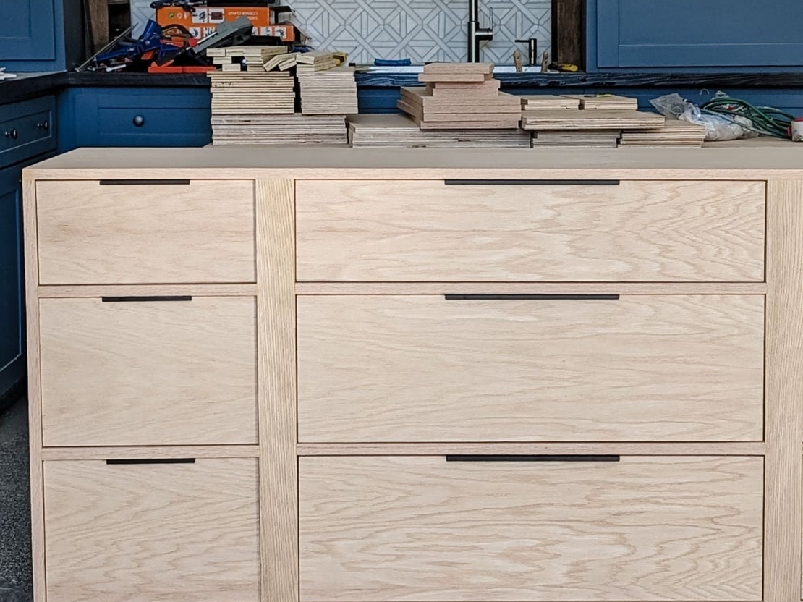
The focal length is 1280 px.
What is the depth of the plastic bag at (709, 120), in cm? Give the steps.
Opposite edges: (650, 100), (751, 137)
True size ≈ 24.7 cm
Size in pixels = √((751 - 650)² + (137 - 100)²) = 108 px
Depth = focal length × true size / size in pixels = 1280 × 24.7 / 108 = 292.7 cm
